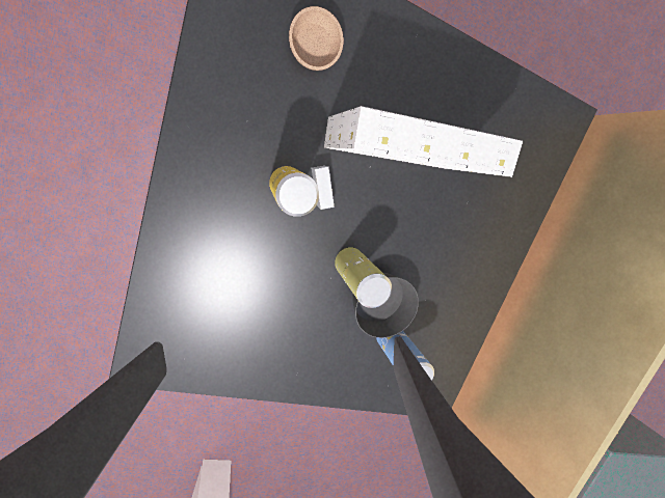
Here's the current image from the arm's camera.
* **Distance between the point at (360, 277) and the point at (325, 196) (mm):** 139
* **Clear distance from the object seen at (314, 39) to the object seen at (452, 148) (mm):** 61
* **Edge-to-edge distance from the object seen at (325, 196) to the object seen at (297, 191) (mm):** 17
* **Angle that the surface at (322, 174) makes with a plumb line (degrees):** 89
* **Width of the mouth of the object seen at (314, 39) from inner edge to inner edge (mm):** 67
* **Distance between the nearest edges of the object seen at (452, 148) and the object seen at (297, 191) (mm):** 55
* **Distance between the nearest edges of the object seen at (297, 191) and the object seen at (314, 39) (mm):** 137
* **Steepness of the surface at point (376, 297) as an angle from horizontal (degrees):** 0
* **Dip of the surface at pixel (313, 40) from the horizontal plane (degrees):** 0
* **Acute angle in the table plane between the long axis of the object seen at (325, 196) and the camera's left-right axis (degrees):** 82
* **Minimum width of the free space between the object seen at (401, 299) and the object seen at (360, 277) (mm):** 9
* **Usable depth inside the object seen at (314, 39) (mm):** 22
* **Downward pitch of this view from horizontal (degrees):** 68
